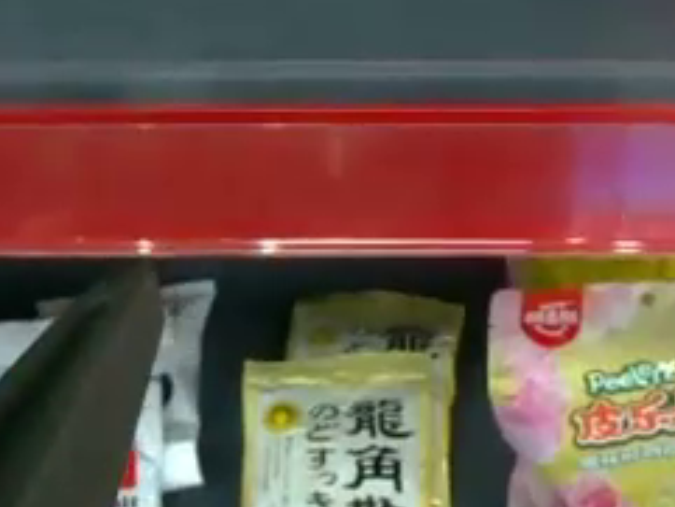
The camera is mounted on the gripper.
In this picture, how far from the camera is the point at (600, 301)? 484 mm
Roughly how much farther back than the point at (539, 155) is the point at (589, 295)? 249 mm
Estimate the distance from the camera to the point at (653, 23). 245 mm
